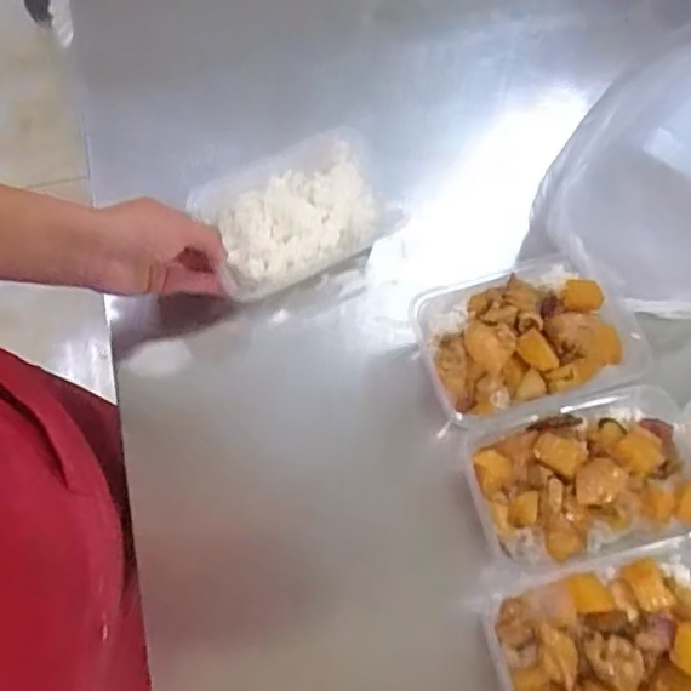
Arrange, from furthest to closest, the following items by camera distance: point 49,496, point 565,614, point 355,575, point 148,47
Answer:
point 148,47, point 355,575, point 565,614, point 49,496

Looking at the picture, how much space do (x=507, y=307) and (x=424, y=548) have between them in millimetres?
243

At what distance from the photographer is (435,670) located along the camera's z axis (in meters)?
0.704

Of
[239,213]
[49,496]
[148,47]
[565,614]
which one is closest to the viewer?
[49,496]

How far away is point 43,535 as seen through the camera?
379mm

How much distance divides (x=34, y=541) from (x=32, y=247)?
0.212m

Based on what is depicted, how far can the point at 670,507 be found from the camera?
1.840 ft

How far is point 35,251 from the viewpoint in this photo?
19.32 inches

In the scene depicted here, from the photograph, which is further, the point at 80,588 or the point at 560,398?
the point at 560,398

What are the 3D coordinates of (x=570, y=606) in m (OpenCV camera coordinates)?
(0.152, 0.178, 0.536)

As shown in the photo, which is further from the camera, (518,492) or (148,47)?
(148,47)

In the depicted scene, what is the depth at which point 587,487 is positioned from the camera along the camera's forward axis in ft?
1.782

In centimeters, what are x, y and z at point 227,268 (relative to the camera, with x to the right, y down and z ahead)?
(-10.1, -6.5, 61.6)

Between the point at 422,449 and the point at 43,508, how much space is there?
0.367 meters

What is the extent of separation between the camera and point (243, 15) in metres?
0.999

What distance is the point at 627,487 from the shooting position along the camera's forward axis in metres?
0.554

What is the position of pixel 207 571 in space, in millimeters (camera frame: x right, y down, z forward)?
(-144, 232, 774)

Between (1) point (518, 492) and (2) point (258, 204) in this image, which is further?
(2) point (258, 204)

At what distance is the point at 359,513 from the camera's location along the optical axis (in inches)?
28.57

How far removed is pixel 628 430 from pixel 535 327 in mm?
102

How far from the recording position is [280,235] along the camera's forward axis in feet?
2.078

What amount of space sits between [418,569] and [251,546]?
0.567 feet

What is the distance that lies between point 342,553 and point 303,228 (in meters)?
0.321
